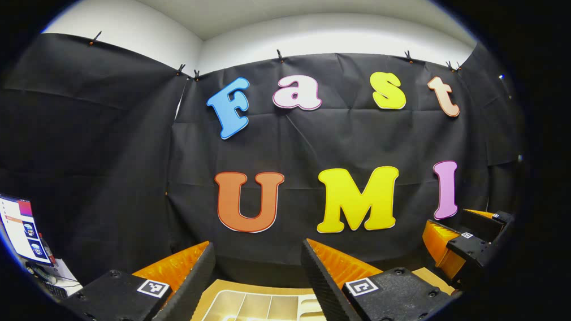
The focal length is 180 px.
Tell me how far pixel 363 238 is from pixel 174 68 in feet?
4.391

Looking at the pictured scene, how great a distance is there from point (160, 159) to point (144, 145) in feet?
0.352

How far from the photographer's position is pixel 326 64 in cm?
76.6

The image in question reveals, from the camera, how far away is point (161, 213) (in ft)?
2.036

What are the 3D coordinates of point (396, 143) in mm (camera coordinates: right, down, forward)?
(469, -85, 646)

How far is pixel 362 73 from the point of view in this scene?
727 mm

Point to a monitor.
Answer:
[20,226]

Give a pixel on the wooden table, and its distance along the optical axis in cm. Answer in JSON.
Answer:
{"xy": [217, 299], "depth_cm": 33.1}

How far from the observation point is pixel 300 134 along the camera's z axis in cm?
69.0

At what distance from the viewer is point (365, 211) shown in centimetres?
60.4

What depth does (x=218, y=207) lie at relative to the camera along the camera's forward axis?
26.01 inches

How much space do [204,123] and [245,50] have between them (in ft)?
3.199

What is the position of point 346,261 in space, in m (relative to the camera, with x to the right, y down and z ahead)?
(0.045, 0.078, 0.102)

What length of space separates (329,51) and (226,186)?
3.369ft

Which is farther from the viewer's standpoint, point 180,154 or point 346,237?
point 180,154

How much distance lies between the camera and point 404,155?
2.065 ft

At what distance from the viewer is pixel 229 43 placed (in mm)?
1285

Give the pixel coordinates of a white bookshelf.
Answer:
(263, 320)
